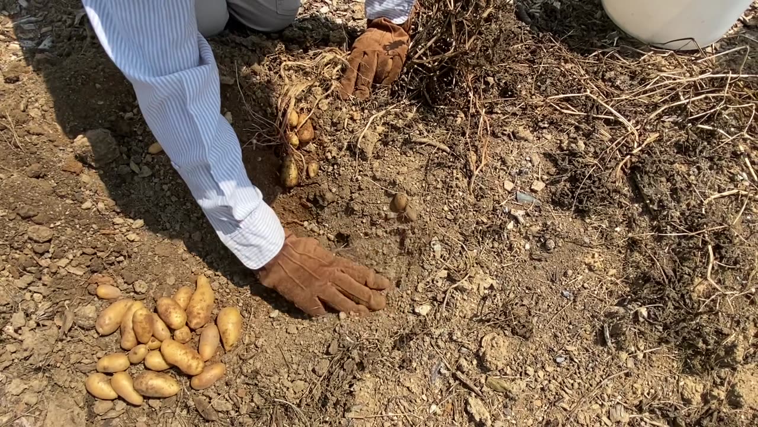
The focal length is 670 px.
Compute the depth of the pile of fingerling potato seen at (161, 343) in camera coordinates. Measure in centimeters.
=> 97.9 cm
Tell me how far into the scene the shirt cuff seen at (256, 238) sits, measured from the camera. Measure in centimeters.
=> 95.1 cm
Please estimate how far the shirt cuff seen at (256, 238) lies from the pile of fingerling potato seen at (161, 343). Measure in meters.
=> 0.214 m
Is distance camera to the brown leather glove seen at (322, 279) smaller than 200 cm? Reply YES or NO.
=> YES
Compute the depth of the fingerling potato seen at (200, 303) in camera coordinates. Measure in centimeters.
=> 99.9 cm
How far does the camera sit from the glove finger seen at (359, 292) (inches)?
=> 39.9 in
